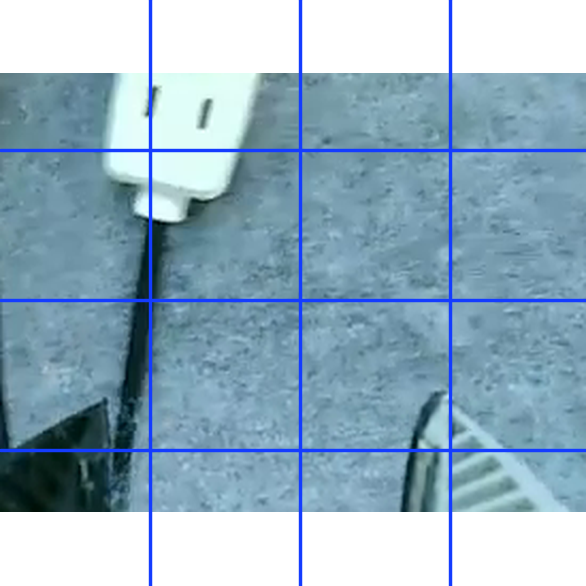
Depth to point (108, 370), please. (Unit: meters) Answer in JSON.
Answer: {"value_m": 0.232}
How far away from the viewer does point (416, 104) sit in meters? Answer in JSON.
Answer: {"value_m": 0.220}
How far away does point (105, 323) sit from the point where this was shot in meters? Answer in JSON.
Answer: {"value_m": 0.230}
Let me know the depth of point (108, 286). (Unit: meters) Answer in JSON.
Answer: {"value_m": 0.228}
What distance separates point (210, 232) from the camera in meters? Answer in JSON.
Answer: {"value_m": 0.226}
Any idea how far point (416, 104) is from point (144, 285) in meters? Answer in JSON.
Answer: {"value_m": 0.074}
